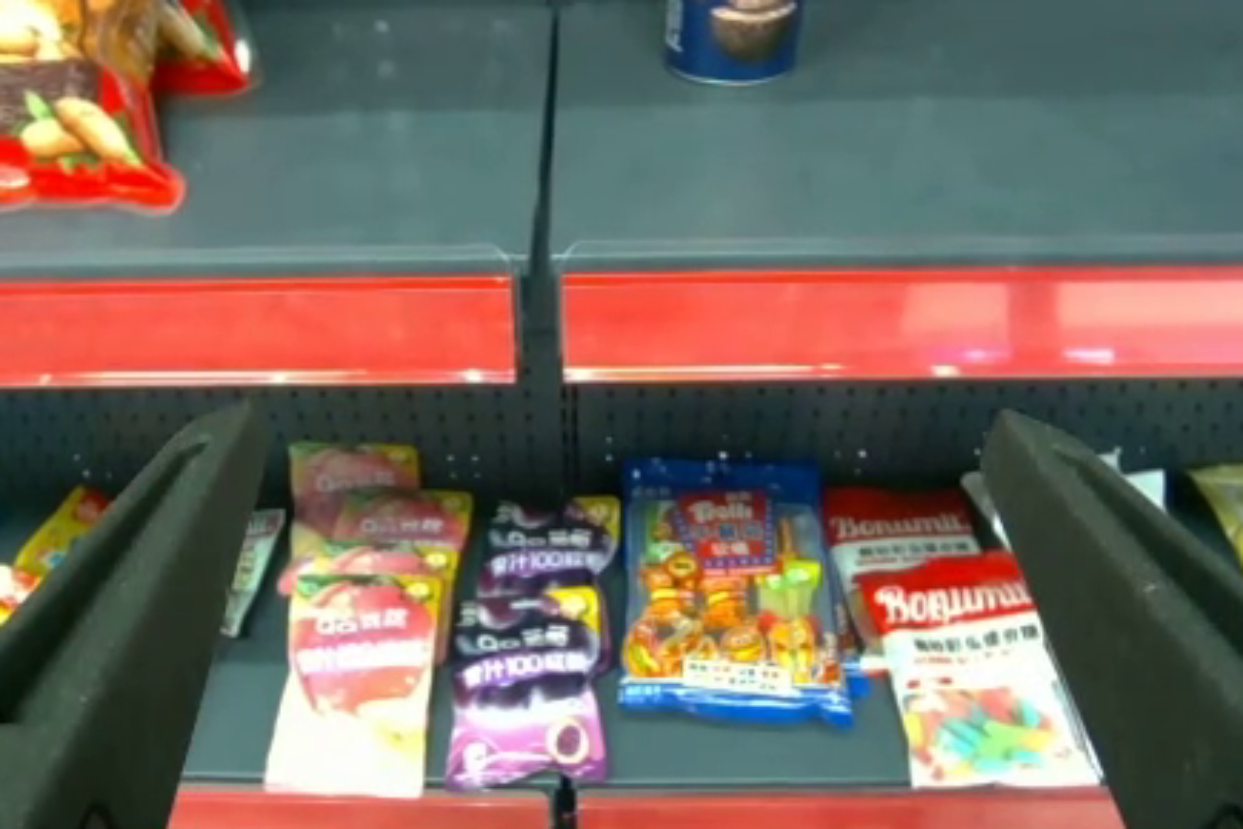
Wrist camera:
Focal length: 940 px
Which of the blue packet @ (735, 650) or the purple packet @ (524, 638) could be slid right, as the camera sees it, without getting any closer to the other?
(A) the blue packet
(B) the purple packet
-> A
Which border of the image, left or right, is nearer to the red-and-white packet @ (892, 527)?
(A) right
(B) left
-> A
Would pushing the purple packet @ (524, 638) toward the blue packet @ (735, 650) send it rightward in this image?
(A) yes
(B) no
-> A
